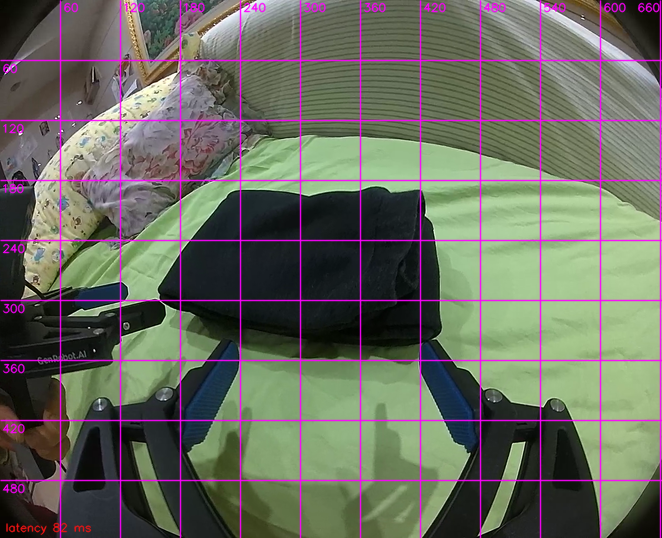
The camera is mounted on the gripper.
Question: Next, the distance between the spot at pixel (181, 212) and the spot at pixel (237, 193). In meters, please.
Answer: 0.204 m.

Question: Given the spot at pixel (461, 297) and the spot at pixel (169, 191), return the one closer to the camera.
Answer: The spot at pixel (461, 297).

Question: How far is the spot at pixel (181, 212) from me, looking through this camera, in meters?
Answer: 0.398 m.

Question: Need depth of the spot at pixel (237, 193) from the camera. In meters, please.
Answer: 0.276 m.

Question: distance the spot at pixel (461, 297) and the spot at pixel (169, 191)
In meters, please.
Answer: 0.528 m.

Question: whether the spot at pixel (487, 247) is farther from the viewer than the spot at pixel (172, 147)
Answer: No.

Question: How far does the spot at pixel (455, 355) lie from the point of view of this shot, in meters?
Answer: 0.173 m.

